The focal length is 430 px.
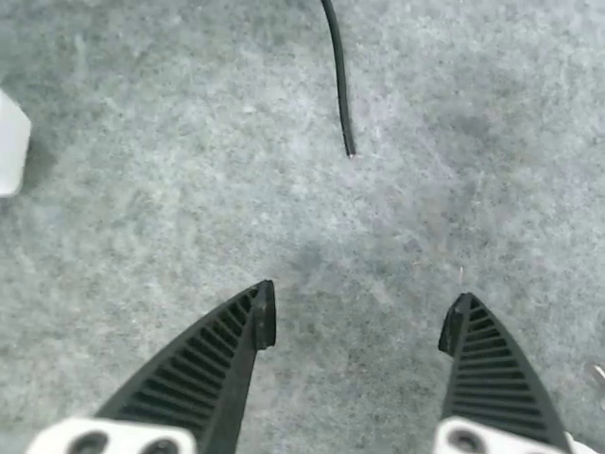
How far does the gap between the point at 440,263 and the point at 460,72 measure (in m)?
0.075

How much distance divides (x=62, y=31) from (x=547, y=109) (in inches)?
7.23

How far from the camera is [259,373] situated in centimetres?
14.3

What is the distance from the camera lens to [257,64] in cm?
15.7

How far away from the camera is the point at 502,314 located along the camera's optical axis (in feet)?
0.510

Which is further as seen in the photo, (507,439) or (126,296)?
(126,296)

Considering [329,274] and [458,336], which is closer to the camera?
[458,336]

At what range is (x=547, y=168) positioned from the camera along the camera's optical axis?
166 mm

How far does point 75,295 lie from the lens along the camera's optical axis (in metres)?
0.140

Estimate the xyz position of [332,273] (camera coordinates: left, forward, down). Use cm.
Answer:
(-0.7, 15.0, 1.6)

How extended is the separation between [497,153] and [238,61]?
10.4cm

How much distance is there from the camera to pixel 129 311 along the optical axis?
14.1cm

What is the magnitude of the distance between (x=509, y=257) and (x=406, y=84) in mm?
76

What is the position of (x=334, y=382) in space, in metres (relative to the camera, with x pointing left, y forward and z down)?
(-0.008, 0.146, 0.053)

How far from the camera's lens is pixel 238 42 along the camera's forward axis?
15.8 cm

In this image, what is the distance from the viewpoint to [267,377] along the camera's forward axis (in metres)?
0.143

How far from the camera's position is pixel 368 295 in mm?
151

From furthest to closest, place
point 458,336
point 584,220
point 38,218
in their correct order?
point 584,220, point 38,218, point 458,336

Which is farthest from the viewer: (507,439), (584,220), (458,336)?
(584,220)

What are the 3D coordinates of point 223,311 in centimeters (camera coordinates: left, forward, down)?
(2.3, 11.0, 2.2)

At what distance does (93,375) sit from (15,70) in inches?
4.22

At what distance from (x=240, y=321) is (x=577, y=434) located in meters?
0.131
